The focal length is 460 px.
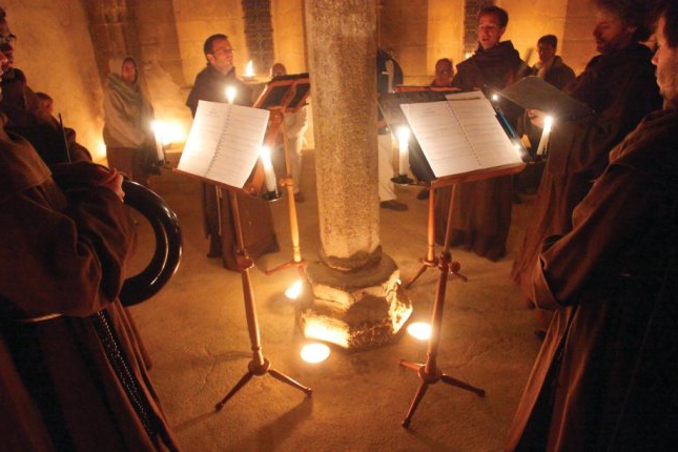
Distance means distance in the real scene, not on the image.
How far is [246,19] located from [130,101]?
3.63 m

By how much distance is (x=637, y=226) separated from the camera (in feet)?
4.26

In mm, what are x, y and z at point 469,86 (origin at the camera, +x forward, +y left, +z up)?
(4216, -1191, 1262)

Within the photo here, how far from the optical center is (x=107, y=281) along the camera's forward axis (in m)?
1.36

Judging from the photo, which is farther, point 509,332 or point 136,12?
point 136,12

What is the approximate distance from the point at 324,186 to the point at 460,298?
62.1 inches

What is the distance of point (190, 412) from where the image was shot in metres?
2.72

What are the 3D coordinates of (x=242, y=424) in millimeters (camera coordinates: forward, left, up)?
(2618, 563, -1159)

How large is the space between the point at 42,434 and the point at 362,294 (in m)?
2.00

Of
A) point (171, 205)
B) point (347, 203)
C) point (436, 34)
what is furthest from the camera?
point (436, 34)

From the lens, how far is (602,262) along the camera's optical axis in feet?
4.49

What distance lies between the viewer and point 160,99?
760cm

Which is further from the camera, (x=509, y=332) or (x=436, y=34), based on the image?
(x=436, y=34)

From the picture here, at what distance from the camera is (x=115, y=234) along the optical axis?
139 cm

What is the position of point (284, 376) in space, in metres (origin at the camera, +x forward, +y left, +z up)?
(2.78, 0.34, -0.93)

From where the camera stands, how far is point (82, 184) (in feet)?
4.74

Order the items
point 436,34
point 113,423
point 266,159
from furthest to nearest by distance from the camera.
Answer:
point 436,34, point 266,159, point 113,423

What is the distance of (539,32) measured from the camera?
7.64 meters

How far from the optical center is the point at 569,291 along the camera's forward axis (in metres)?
1.46

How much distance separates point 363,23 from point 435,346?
1.89 m

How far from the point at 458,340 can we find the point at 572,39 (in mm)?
6195

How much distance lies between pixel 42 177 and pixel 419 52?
7525 mm
